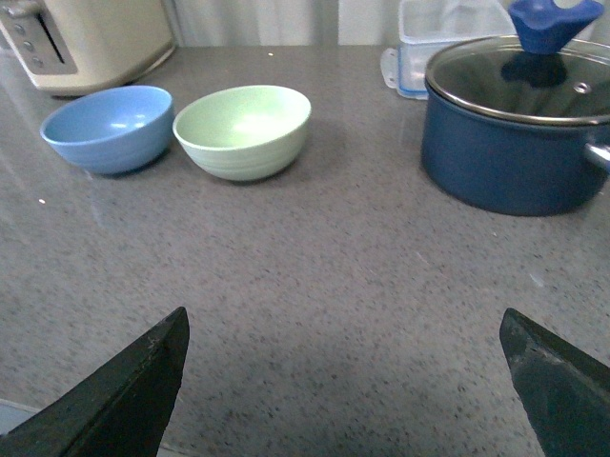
Q1. With columns numbered from the left edge, is the column shift that would bring the blue bowl at pixel (107, 145) to the centre positive or negative?
A1. positive

Q2. To slide the blue bowl at pixel (107, 145) toward the centre of the photo, which side of it should I push, right or left?
A2. left

